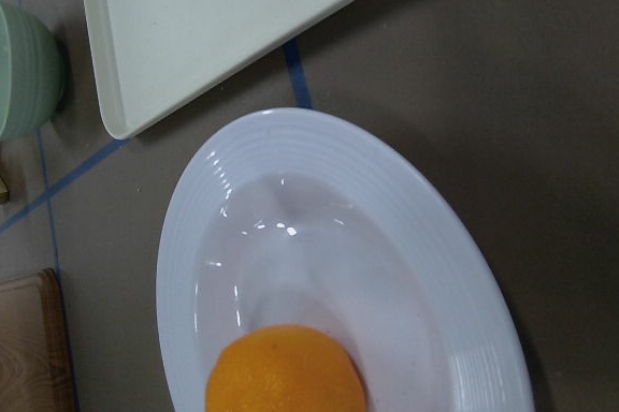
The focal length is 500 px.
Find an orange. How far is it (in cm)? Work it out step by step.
Pixel: (285, 373)
Edges: (211, 374), (357, 374)
Size in the image = 357 - 211 = 146 px
Real size ≈ 6.5 cm
Depth = focal length · real size / size in the image = 500 · 6.5 / 146 = 22.3 cm
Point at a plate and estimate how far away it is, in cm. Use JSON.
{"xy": [299, 221], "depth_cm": 24.7}
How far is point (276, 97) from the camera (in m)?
0.269
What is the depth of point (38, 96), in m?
0.445
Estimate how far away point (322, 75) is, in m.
0.244
